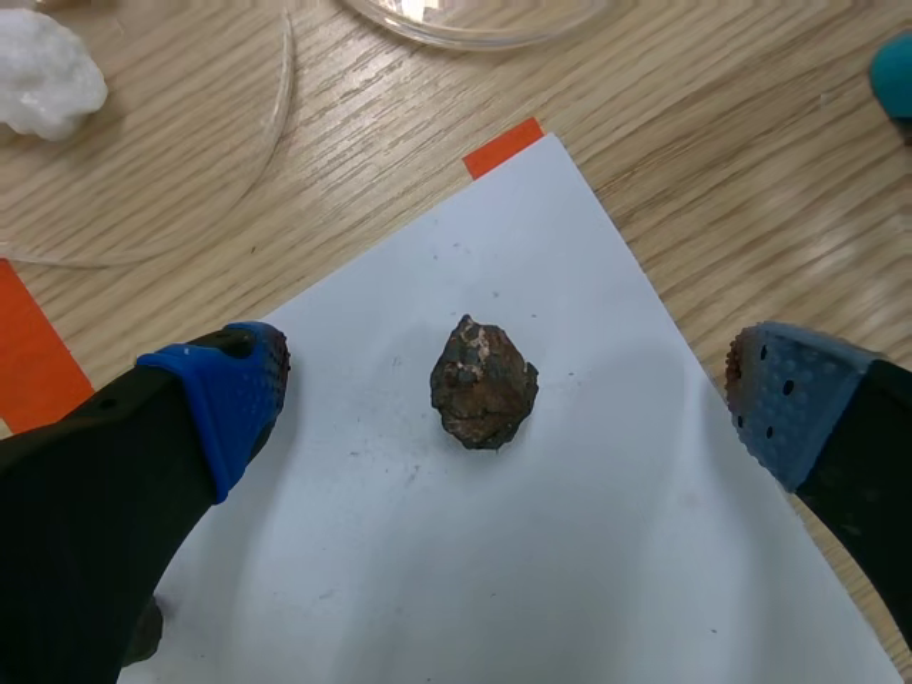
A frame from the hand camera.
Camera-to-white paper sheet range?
12.8 cm
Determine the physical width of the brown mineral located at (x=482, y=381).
2.1 cm
